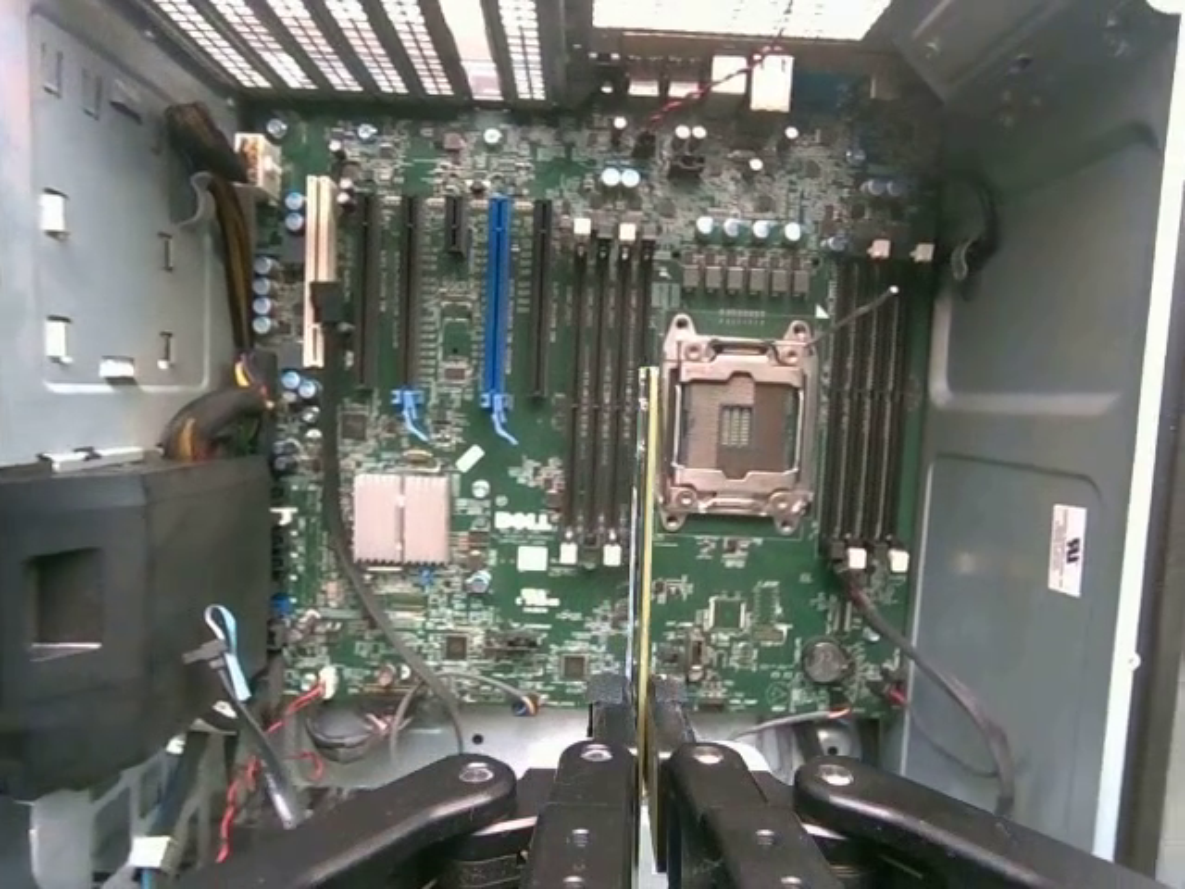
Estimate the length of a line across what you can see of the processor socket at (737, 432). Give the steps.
Real span ≈ 8.3 cm
Endpoints: (735, 514), (741, 340)
Span in pixels = √((741 - 735)² + (514 - 340)²) = 174 px
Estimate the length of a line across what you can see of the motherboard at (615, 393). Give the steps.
Real span ≈ 30.4 cm
Endpoints: (284, 393), (921, 393)
Span in pixels = 921 - 284 = 637 px
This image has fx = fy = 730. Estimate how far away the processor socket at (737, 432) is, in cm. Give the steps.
Distance = focal length × real span / span in pixels = 730 × 8.3 / 174 = 34.8 cm
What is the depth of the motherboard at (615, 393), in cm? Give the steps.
Distance = focal length × real span / span in pixels = 730 × 30.4 / 637 = 34.8 cm
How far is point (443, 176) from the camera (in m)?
0.342
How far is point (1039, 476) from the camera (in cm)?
26.8
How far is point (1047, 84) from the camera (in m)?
0.260
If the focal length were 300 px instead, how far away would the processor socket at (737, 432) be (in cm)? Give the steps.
Distance = focal length × real span / span in pixels = 300 × 8.3 / 174 = 14.3 cm
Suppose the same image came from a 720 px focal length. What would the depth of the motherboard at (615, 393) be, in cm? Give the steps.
Distance = focal length × real span / span in pixels = 720 × 30.4 / 637 = 34.4 cm
